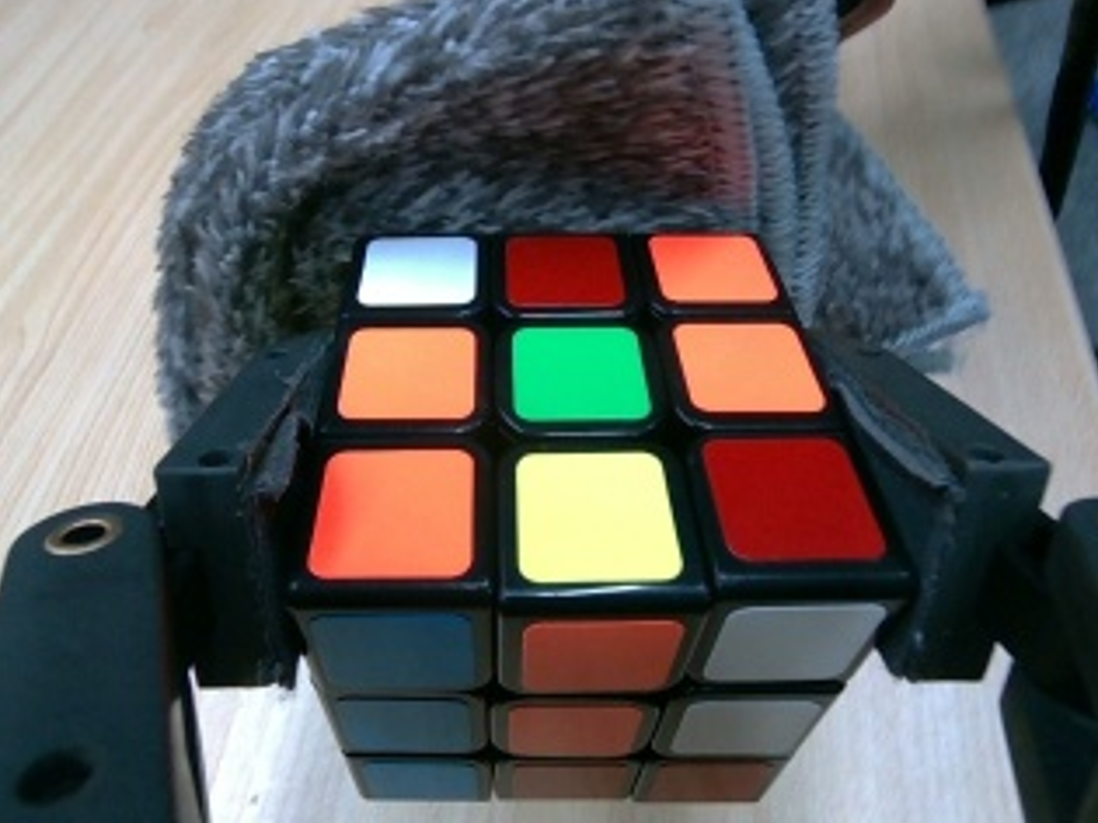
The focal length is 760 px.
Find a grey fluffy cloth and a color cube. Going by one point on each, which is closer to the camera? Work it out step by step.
Grey fluffy cloth: pixel (503, 109), depth ≈ 10.8 cm
Color cube: pixel (601, 584), depth ≈ 7.3 cm
Depths: 7.3 < 10.8
Closer to the camera: color cube
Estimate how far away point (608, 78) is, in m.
0.104
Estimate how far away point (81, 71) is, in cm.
40.2
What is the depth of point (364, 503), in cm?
7.9
